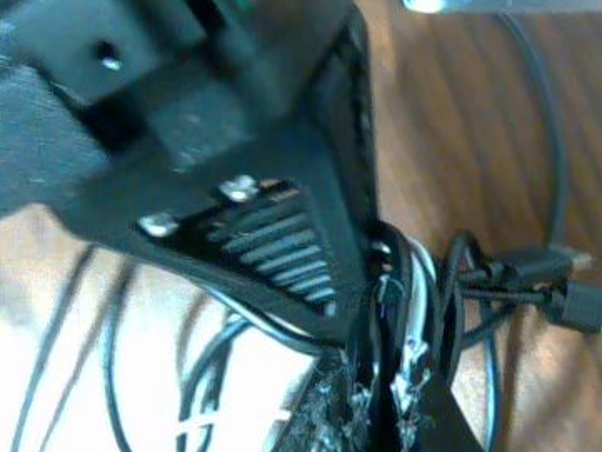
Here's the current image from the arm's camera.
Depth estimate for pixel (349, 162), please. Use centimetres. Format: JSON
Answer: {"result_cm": 11.1}
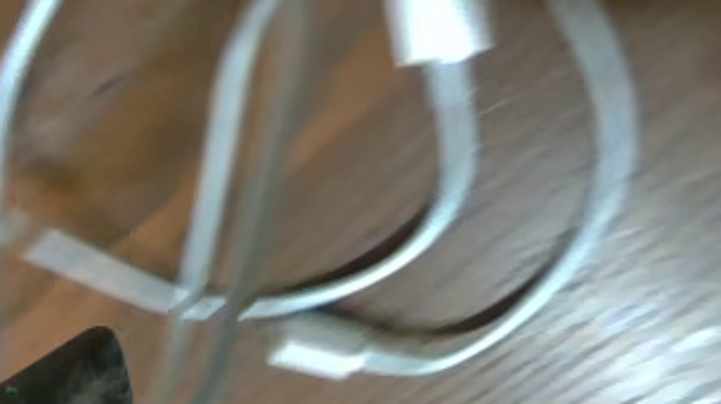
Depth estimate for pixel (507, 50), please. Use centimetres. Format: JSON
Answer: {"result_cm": 13.3}
